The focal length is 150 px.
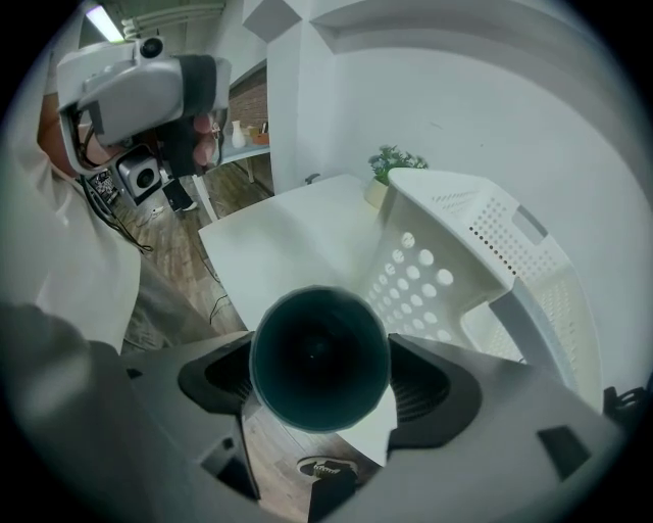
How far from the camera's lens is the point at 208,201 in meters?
1.05

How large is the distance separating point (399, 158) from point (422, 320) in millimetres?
480

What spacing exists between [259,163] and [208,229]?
8.882 ft

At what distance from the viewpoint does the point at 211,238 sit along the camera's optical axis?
34.4 centimetres

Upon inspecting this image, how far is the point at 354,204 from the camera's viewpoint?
1.617 feet

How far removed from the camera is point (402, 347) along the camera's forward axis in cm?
6.9

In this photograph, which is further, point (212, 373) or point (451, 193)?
point (451, 193)

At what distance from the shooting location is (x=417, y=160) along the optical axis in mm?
399

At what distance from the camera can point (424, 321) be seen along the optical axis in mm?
106

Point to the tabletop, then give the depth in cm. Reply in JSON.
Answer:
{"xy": [297, 245], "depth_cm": 35.5}

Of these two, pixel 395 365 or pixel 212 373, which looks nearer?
pixel 212 373

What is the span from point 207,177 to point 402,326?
376.1 cm

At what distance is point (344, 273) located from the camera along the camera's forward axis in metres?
0.32

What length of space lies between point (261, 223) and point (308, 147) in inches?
27.82

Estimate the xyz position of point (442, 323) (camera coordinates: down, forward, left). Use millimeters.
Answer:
(43, 91, -80)

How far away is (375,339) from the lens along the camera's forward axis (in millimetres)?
82

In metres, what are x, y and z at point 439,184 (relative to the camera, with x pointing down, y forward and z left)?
(-0.080, 0.130, -0.114)

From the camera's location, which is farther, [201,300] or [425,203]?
[201,300]
